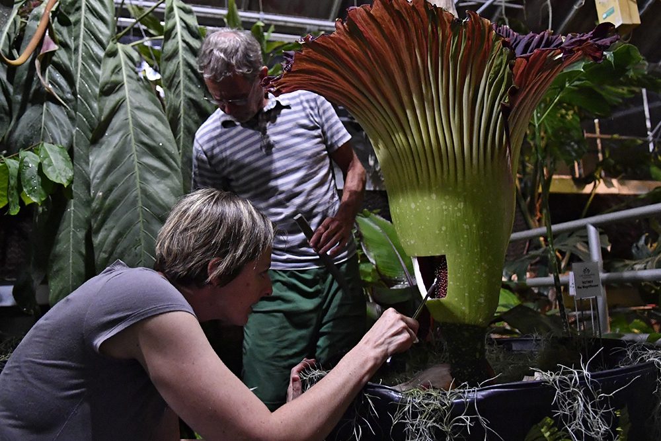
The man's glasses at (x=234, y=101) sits 2.32 m from the camera.
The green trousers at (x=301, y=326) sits 2.25 m from the camera.
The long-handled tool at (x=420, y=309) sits 1.86 m from the camera.
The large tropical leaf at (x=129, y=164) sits 2.82 m from the camera.
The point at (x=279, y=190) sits 2.33 m from the camera.
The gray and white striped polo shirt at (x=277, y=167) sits 2.34 m from the camera.
